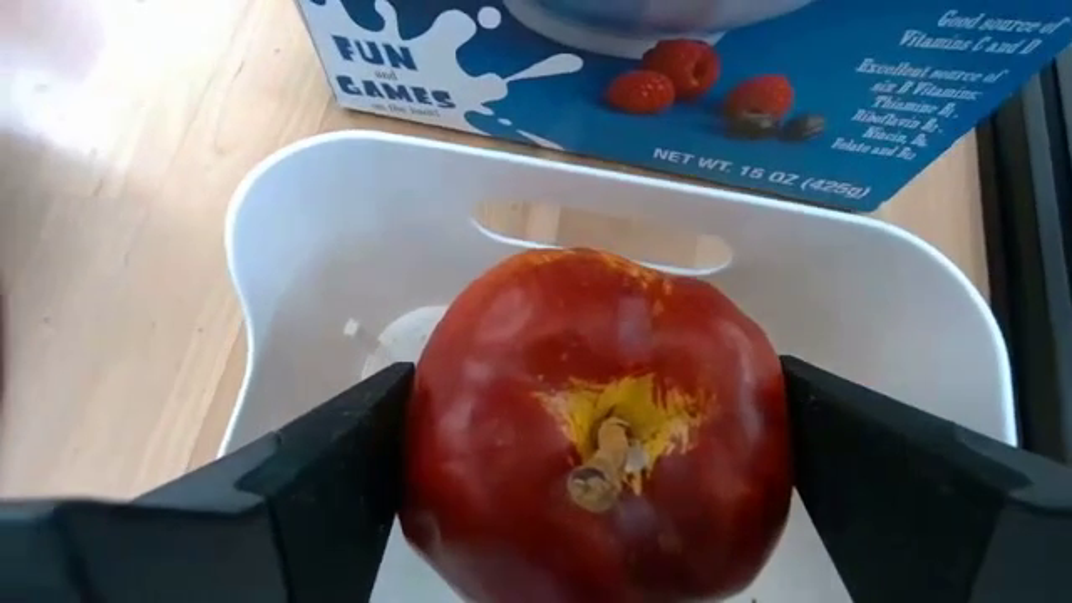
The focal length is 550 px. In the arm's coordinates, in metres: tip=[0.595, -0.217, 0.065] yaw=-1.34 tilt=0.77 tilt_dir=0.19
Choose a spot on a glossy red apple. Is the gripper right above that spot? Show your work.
Glossy red apple: pixel (595, 411)
Going straight down, the gripper lands at: (586, 391)
Gap right in the image ≈ -0.003 m
Gap up in the image ≈ -0.011 m
Image right, in the arm's axes = (cos(yaw), sin(yaw)) = (cos(-1.34), sin(-1.34)) = (0.229, -0.973)
Image up, in the arm's axes = (-sin(yaw), cos(yaw)) = (0.973, 0.229)
Move = gap right * image right + gap up * image up = -0.003 * (0.229, -0.973) + (-0.011) * (0.973, 0.229) = (-0.011, 0.000) m
Goal = tip + move = (0.595, -0.217) + (-0.011, 0.000) = (0.584, -0.217) m
Length of the move = sqrt((-0.011)^2 + 0.000^2) = 0.011 m
Lined up (within 0.02 m)? 0.011 < 0.02, so yes
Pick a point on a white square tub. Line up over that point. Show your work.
White square tub: pixel (293, 218)
Going straight down, the gripper lands at: (586, 391)
Gap right in the image ≈ -0.059 m
Gap up in the image ≈ 0.031 m
Image right, in the arm's axes = (cos(yaw), sin(yaw)) = (cos(-1.34), sin(-1.34)) = (0.229, -0.973)
Image up, in the arm's axes = (-sin(yaw), cos(yaw)) = (0.973, 0.229)
Move = gap right * image right + gap up * image up = -0.059 * (0.229, -0.973) + 0.031 * (0.973, 0.229) = (0.017, 0.065) m
Goal = tip + move = (0.595, -0.217) + (0.017, 0.065) = (0.612, -0.152) m
Length of the move = sqrt(0.017^2 + 0.065^2) = 0.067 m
Lined up before the move (within 0.02 m)? 0.067 >= 0.02, so no
